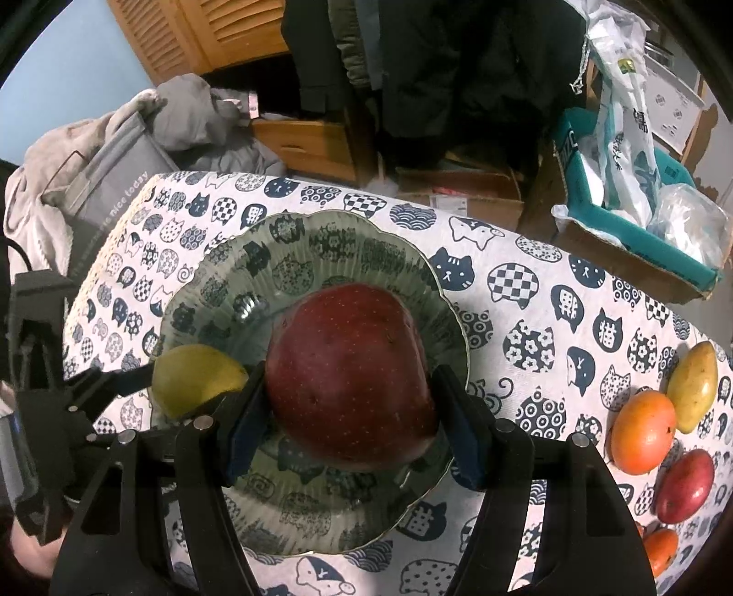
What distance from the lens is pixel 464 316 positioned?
19.2 centimetres

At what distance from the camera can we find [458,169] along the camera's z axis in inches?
23.80

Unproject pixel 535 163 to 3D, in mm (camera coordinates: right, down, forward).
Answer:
(369, -270, 444)

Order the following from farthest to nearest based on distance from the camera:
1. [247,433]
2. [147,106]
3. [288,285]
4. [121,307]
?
[147,106] > [121,307] > [288,285] > [247,433]

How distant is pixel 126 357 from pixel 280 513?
255mm

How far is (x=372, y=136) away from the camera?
0.66 m

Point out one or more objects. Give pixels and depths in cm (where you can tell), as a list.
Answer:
- red fruit [685,485]
- teal box [642,220]
- yellow mango [692,388]
- orange fruit [643,431]
- dark red apple [350,376]: 7.8 cm
- cat-print cloth [526,293]: 17.9 cm

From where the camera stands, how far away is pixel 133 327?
27.3 cm

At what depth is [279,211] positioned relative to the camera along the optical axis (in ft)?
0.88

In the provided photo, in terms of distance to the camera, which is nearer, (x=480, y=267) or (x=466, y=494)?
(x=466, y=494)

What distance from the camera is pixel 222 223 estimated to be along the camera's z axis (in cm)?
29.5

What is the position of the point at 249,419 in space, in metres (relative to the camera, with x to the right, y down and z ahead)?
(-0.033, 0.038, 0.079)

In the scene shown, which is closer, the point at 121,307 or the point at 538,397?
the point at 538,397

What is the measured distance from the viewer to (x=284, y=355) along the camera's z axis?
91mm

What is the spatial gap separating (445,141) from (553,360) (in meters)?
0.61

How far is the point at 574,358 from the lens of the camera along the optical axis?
160 millimetres

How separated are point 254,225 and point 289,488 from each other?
9.31 inches

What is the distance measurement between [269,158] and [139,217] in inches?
20.07
